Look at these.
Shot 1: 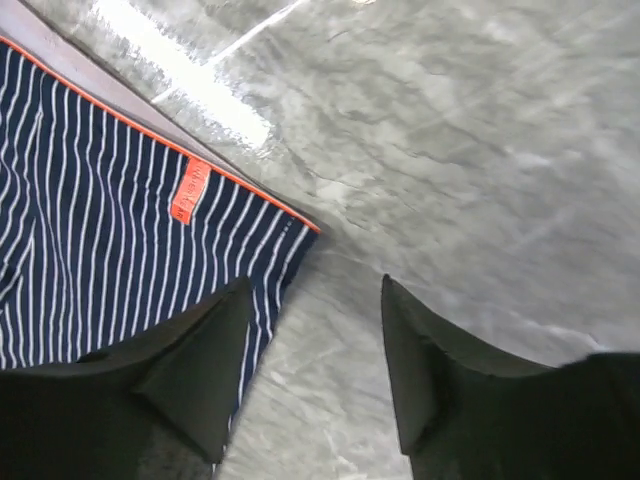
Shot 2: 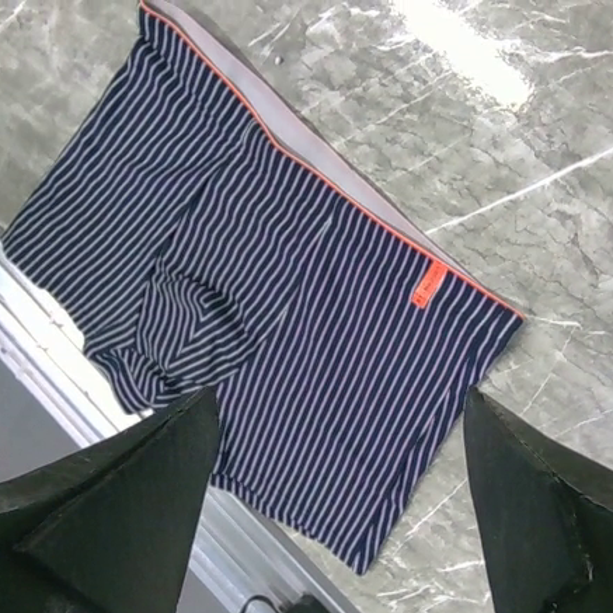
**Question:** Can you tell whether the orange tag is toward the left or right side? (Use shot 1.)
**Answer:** left

